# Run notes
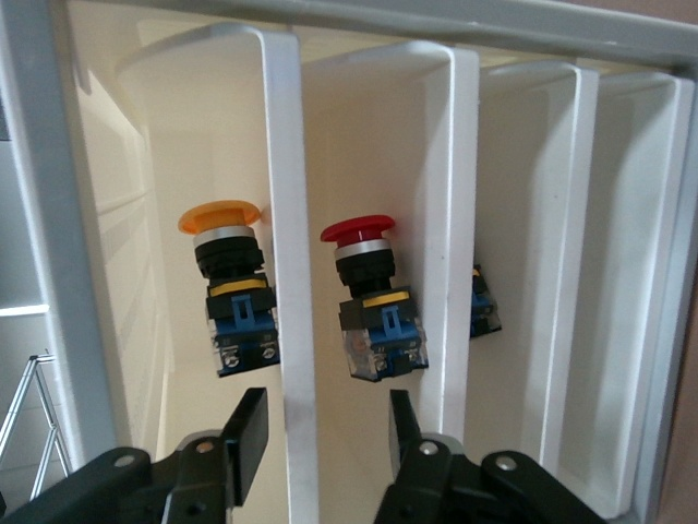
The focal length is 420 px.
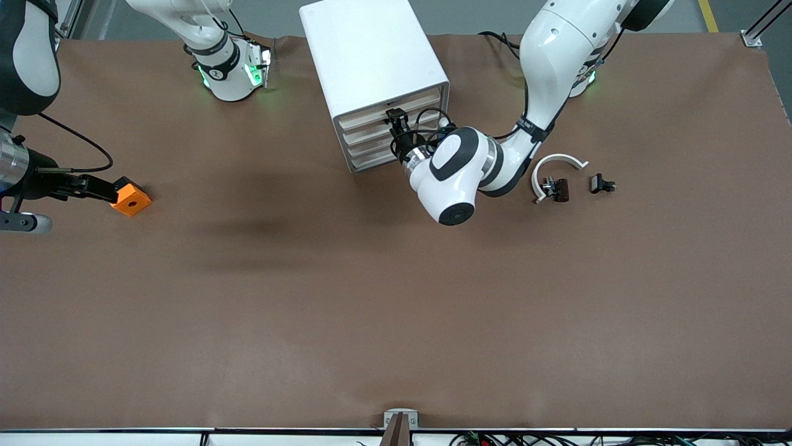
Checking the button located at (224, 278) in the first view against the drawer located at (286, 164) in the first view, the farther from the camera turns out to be the button.
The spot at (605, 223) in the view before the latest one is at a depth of 24 cm.
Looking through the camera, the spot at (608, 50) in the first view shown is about 18 cm away.
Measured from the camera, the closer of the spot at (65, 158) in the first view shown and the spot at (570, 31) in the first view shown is the spot at (65, 158) in the first view shown.
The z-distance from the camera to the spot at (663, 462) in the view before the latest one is 25 cm.
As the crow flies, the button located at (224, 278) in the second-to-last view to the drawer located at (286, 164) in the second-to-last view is 8 cm.
